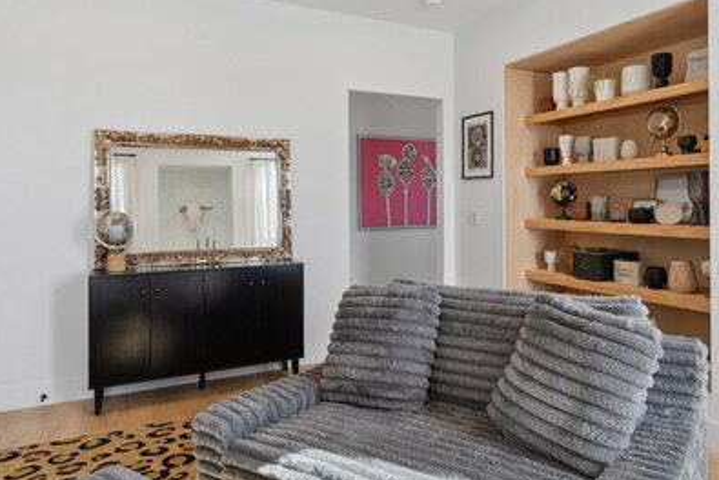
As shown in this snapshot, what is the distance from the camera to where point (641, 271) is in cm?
365

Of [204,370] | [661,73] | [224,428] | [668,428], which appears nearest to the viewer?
[668,428]

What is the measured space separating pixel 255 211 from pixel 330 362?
82.7 inches

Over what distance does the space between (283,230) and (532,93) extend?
2.20 metres

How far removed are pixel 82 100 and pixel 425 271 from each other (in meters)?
3.65

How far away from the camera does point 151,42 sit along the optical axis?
13.0 ft

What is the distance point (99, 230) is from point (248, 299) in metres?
0.99

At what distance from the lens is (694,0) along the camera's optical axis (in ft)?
8.99

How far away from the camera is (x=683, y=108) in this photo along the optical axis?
3.48 metres

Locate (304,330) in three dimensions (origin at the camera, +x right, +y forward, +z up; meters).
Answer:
(-0.39, 4.47, -0.67)

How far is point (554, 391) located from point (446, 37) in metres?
3.84

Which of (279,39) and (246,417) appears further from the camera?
(279,39)

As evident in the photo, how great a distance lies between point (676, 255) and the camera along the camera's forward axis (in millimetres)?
3563

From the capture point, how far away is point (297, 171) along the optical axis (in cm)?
442

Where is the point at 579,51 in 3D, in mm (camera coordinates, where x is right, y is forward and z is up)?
(1536, 3795, 1313)

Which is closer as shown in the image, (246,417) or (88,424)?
(246,417)

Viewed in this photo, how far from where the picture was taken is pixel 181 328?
12.3ft

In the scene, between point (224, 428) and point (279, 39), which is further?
point (279, 39)

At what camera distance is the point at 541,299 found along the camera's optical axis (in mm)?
2019

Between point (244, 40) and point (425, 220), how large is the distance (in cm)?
278

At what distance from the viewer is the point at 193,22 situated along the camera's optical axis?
4.07m

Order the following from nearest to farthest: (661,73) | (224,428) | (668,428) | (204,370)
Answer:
(668,428) < (224,428) < (661,73) < (204,370)

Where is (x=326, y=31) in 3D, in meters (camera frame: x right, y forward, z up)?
(-0.24, 4.47, 1.63)
